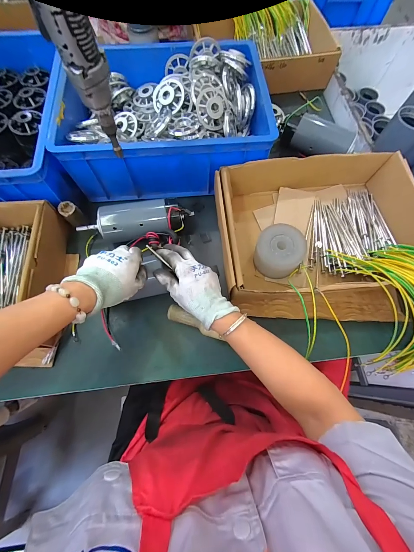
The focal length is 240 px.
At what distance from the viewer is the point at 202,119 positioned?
0.497m

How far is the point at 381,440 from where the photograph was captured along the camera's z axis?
0.869 ft

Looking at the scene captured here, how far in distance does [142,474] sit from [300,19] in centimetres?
111.8

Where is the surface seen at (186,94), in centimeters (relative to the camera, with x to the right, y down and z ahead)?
(-4.3, -39.0, 51.4)

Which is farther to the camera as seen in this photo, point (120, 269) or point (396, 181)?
point (396, 181)

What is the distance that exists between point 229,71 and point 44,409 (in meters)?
1.334

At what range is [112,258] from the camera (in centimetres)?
35.1

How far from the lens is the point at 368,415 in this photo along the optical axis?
0.971 meters

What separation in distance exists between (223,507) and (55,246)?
1.569 feet

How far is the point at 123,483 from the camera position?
217mm

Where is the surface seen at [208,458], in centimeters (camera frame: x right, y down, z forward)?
(0.1, 19.2, 25.1)

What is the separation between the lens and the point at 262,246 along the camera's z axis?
432 mm

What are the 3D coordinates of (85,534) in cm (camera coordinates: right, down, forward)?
(-8.5, 18.1, 16.8)

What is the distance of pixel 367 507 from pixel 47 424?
47.71 inches

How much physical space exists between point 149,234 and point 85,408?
3.162 feet

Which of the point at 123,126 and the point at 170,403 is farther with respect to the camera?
the point at 123,126

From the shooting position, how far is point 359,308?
0.462m

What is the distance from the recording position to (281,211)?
52.2 centimetres

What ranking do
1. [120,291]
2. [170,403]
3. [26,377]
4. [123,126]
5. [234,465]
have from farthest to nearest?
1. [123,126]
2. [170,403]
3. [26,377]
4. [120,291]
5. [234,465]

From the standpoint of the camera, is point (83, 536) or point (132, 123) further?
point (132, 123)

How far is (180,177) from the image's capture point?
1.659 ft

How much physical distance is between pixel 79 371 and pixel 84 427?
0.820m

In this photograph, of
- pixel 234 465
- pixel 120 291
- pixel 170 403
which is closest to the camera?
pixel 234 465
